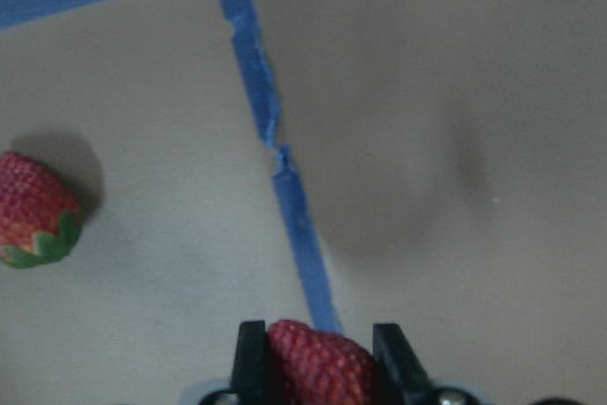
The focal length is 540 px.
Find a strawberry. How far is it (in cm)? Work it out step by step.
Pixel: (26, 222)
Edge pixels: (8, 264), (49, 172)
Apparent span = √((49 - 8)² + (264 - 172)²) = 101 px
Real span ≈ 3.1 cm
Distance = focal length · real span / apparent span = 540 · 3.1 / 101 = 16.6 cm
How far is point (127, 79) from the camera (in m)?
0.177
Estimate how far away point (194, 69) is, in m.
0.174
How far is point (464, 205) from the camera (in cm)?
18.1
